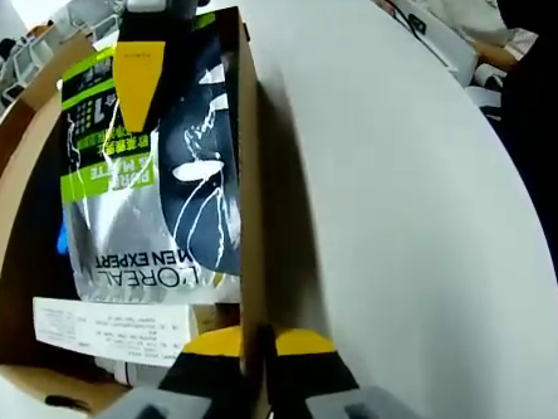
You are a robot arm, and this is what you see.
Where along the depth axis is the white table @ (397, 220), counting from the camera? Use meters. Just the number.
Answer:
0.178
Point (133, 123) — depth? Use meters. Just the number.
Answer:
0.116
For this image, determine the depth of point (290, 200). Use meters. Just the number.
Answer:
0.195
Is it point (280, 171) or point (344, 232) that's closer to the camera?
Answer:
point (344, 232)
What's the depth of point (82, 257) in this frame? Use meters. Just the number.
Answer:
0.120
How far does point (116, 151) lie from the point of view of this shot? Use meters. Just the number.
Answer:
0.121
From this vantage point, how far off is point (209, 142)? Use meters. Just the number.
Answer:
0.123
